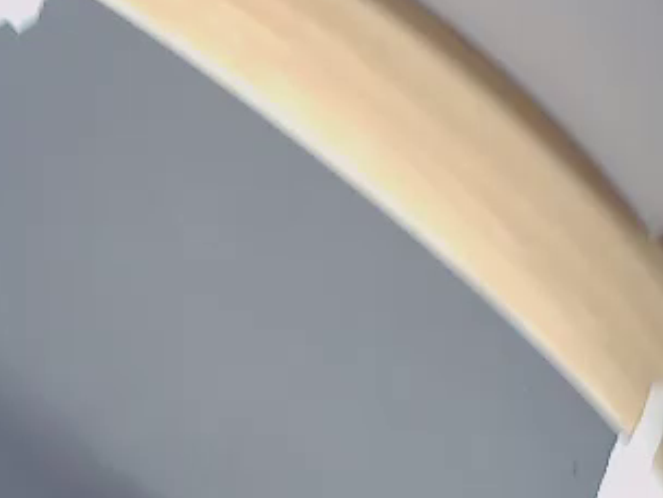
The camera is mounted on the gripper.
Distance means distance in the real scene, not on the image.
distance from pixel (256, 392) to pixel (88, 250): 7.1 cm
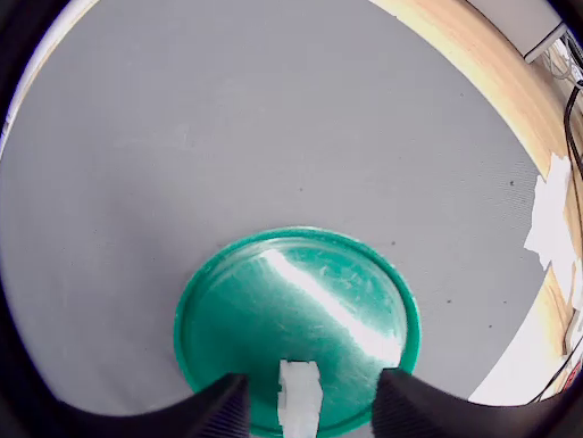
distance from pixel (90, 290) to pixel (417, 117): 15.6 cm
